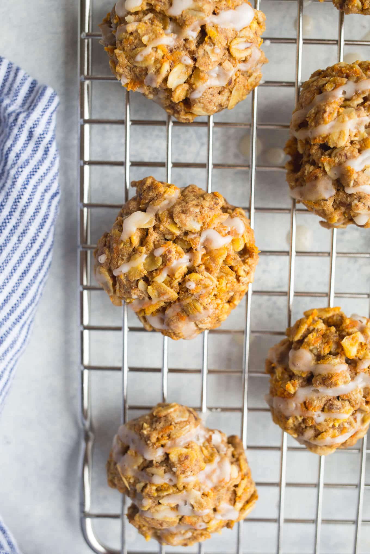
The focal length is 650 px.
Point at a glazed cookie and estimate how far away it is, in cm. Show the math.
Location: (177, 257)
Edge pixels: (103, 235), (252, 281)
Span in pixels = sqrt((252 - 103)^2 + (281 - 235)^2) = 156 px
True span: about 5.7 cm
Depth = focal length * true span / span in pixels = 650 * 5.7 / 156 = 23.8 cm
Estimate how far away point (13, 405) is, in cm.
29.0
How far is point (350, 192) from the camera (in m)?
0.234
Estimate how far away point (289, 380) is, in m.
0.251
